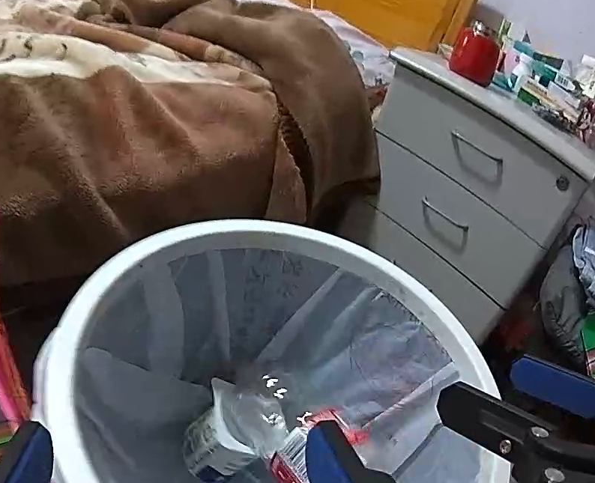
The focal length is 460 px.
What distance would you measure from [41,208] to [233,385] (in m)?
0.30

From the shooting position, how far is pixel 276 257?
1.006 feet

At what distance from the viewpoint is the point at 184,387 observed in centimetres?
32.7

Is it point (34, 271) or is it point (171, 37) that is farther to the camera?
point (171, 37)

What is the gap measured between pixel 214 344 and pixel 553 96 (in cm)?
79.2

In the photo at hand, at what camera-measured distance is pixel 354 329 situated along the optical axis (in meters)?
0.32

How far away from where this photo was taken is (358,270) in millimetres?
307

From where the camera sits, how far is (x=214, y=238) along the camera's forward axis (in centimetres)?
28.1

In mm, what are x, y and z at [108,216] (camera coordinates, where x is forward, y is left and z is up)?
(520, 224, 33)

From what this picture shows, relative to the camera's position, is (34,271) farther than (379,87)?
No

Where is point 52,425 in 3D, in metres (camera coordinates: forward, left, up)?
(0.149, 0.093, -0.071)

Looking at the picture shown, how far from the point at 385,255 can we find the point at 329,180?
212 mm

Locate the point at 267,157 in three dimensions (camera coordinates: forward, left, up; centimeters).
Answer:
(69.7, 4.2, 12.7)

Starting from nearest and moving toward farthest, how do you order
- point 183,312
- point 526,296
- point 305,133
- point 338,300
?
point 183,312 → point 338,300 → point 305,133 → point 526,296

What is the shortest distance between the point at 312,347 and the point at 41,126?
0.40 m

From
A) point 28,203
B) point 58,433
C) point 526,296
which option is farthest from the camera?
point 526,296

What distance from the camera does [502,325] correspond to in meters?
0.82

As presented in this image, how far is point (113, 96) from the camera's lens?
0.55m

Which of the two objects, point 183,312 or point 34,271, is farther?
point 34,271

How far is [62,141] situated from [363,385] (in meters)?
0.43

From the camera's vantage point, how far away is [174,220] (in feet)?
1.99

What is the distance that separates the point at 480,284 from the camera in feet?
2.58

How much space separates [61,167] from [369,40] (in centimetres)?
70.3
